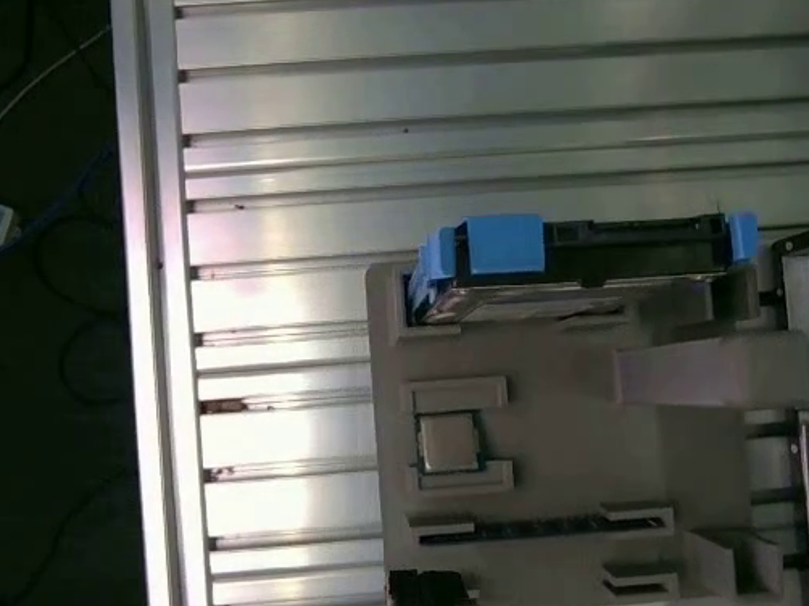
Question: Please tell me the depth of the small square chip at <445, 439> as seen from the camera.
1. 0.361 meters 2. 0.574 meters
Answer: 1

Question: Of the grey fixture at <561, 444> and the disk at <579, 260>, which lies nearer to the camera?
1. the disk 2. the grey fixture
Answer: 1

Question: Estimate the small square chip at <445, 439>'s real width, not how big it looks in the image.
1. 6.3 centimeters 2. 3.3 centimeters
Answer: 2

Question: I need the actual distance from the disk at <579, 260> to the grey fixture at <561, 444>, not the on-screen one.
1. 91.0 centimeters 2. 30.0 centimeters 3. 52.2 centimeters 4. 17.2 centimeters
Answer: 4

